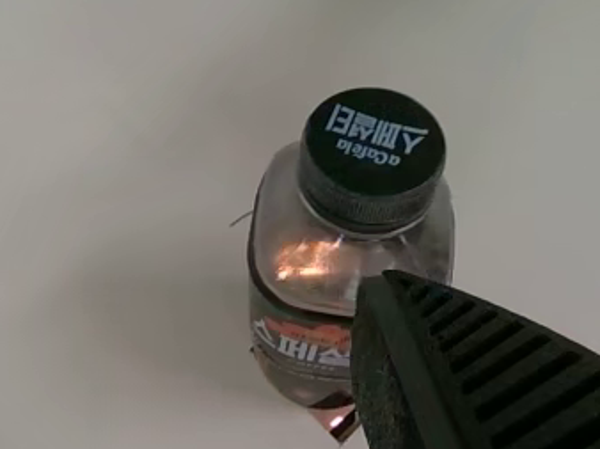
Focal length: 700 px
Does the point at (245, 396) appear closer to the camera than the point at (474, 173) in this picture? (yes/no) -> Yes.
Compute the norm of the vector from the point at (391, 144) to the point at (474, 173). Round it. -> 8 inches.
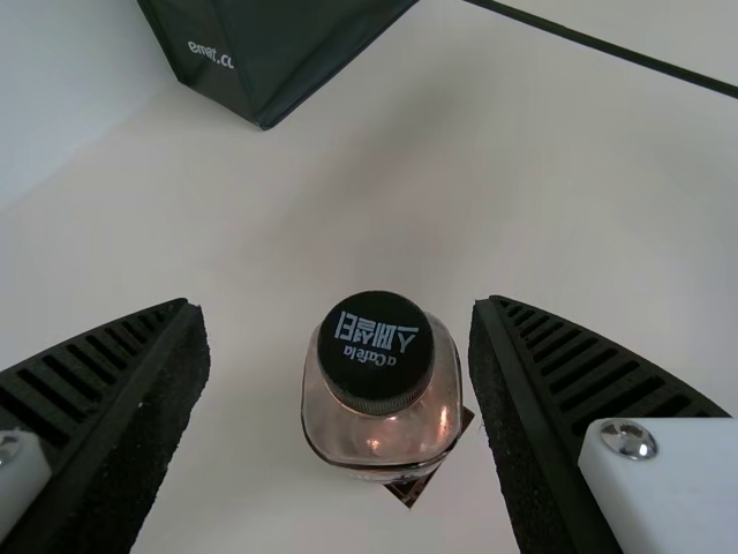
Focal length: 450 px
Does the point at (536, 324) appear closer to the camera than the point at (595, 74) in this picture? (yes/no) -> Yes.
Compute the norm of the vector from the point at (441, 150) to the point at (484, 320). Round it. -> 13 inches.
